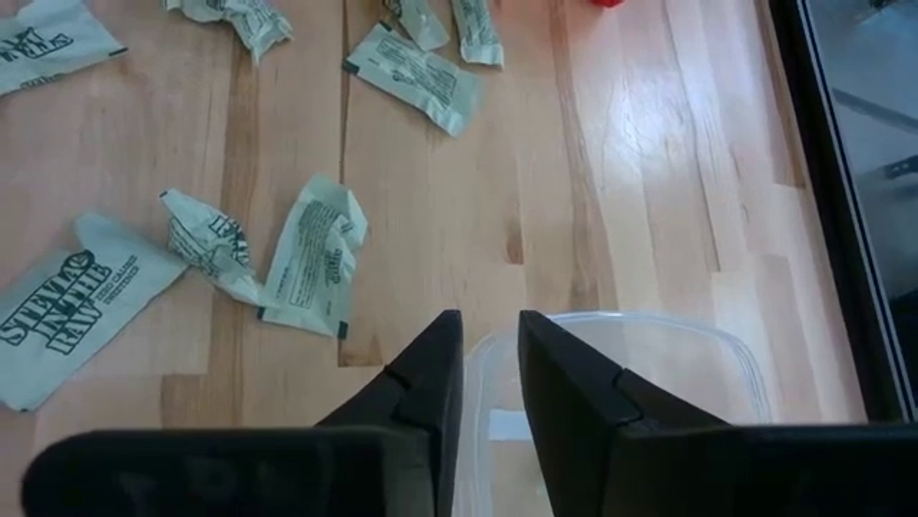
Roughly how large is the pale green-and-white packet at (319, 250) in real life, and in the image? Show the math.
True size ≈ 5.7 cm
Edges: (302, 328), (335, 184)
Size in the image = √((335 - 302)² + (328 - 184)²) = 148 px
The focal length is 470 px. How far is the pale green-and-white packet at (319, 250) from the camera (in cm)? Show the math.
Distance from the camera = focal length · true size / size in the image = 470 · 5.7 / 148 = 18.1 cm
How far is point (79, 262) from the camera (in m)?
0.143
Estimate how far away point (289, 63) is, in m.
0.194
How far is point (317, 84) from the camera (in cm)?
19.8
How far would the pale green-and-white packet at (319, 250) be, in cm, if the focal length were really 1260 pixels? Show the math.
Distance from the camera = focal length · true size / size in the image = 1260 · 5.7 / 148 = 48.5 cm
